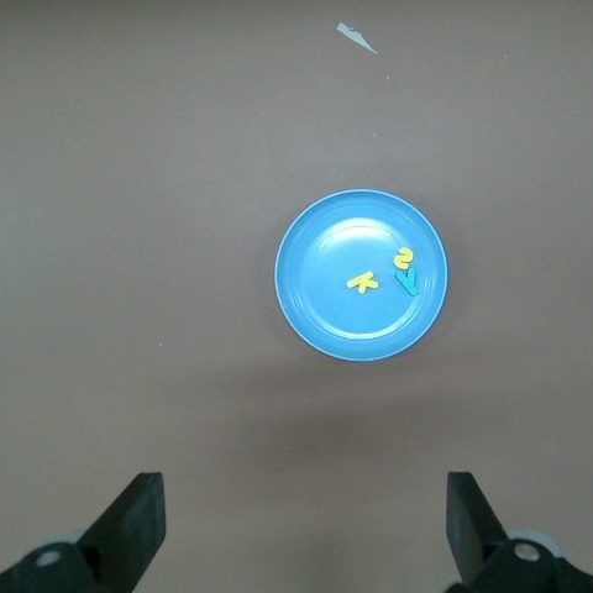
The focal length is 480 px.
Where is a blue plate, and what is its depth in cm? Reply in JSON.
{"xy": [362, 272], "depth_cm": 56.4}
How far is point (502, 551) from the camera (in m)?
0.107
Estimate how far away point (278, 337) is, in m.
0.582
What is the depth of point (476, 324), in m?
0.577
